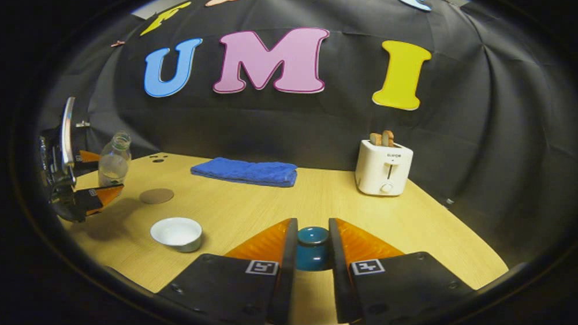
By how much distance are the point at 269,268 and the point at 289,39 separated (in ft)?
1.948

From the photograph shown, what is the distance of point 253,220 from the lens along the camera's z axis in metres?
0.312

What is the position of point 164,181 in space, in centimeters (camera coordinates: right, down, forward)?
(-38.8, 6.4, 42.1)

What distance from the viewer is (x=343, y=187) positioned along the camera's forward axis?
0.468 metres

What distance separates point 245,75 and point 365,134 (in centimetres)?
45.3

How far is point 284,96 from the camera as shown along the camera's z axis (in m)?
0.504

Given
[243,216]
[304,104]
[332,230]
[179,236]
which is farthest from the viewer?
[304,104]

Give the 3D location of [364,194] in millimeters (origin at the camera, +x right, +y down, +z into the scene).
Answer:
(194, 95, 421)

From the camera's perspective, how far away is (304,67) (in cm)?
44.8

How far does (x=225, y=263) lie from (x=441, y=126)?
2.338ft

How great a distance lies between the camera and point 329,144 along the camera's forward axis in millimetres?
560

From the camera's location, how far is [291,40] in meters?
0.404

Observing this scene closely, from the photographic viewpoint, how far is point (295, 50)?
422mm

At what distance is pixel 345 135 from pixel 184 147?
0.656 metres

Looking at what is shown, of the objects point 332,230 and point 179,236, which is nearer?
point 332,230

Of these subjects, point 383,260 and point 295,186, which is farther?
point 295,186

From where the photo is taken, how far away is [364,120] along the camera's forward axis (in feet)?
1.641

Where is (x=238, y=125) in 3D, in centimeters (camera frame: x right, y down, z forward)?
(-17.8, -14.3, 57.4)

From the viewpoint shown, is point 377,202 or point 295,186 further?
point 295,186

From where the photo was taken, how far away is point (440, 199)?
1.778 feet

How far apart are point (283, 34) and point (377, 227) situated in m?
0.643

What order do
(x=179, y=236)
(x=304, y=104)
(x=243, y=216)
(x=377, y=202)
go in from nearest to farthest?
1. (x=179, y=236)
2. (x=243, y=216)
3. (x=377, y=202)
4. (x=304, y=104)

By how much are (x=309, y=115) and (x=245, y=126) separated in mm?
219
